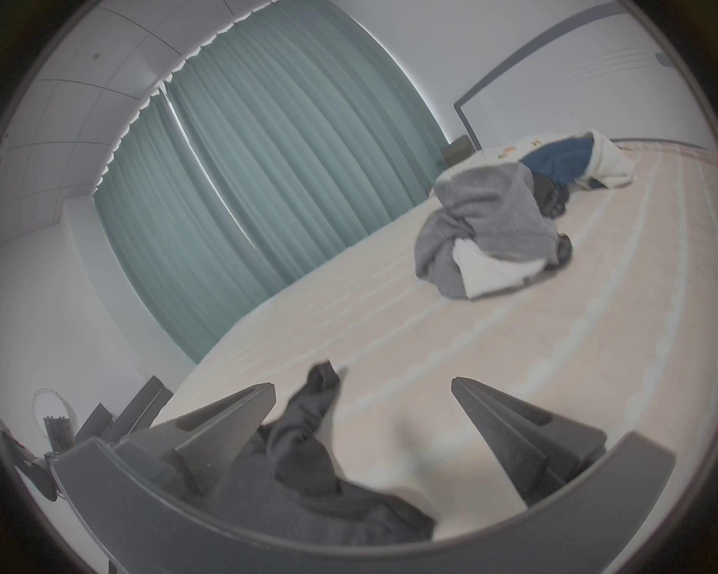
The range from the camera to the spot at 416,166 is 50.0 in.
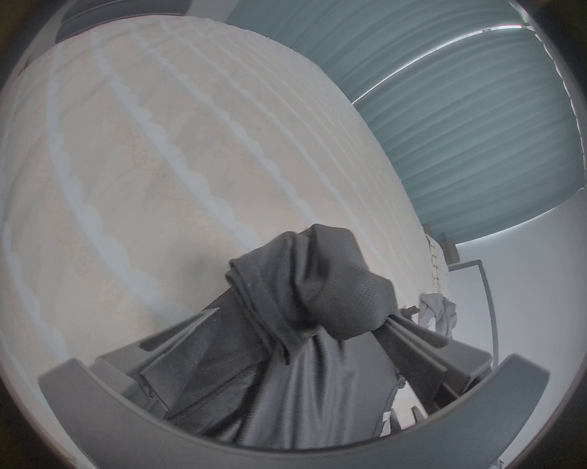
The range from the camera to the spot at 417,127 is 33.6 in.
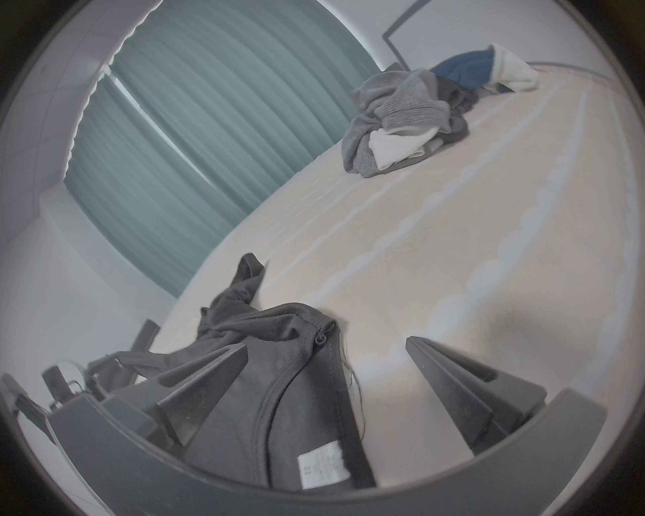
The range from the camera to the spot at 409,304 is 3.5 in.
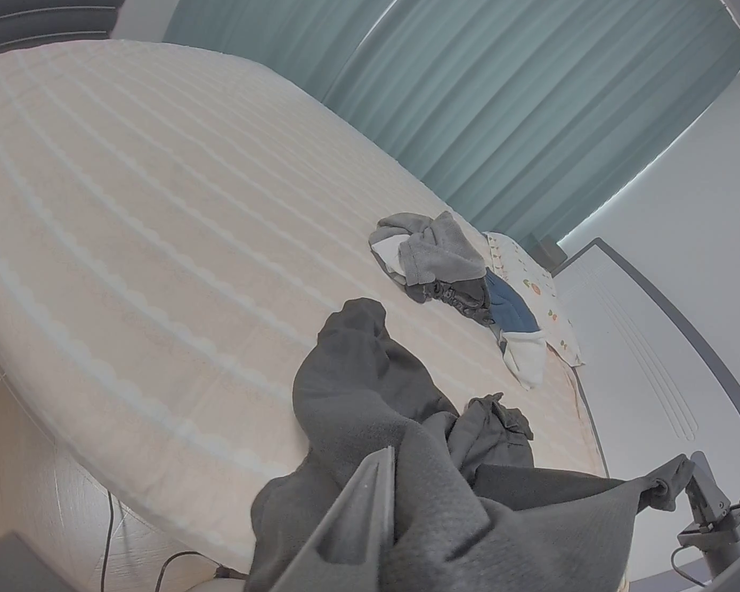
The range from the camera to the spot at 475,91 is 49.3 in.
